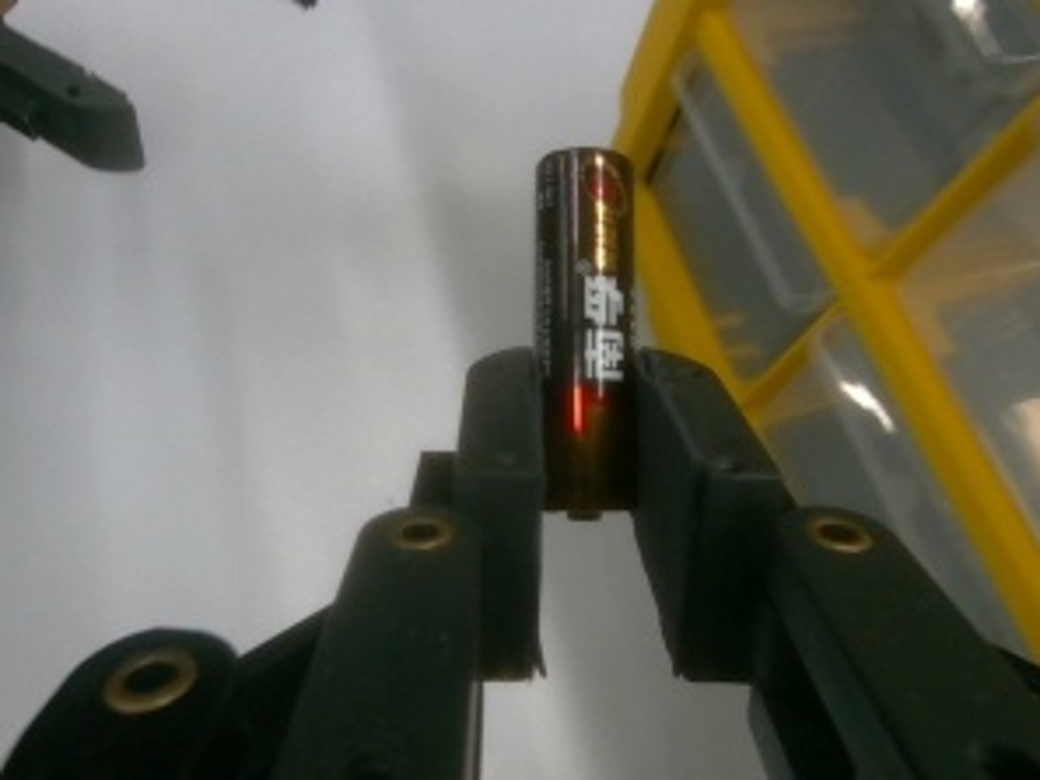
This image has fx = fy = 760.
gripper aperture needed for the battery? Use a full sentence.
The true width of the battery is 1.4 centimeters.

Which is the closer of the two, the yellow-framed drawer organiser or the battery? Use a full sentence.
Of the two, the yellow-framed drawer organiser and the battery, the one nearest the camera is the battery.

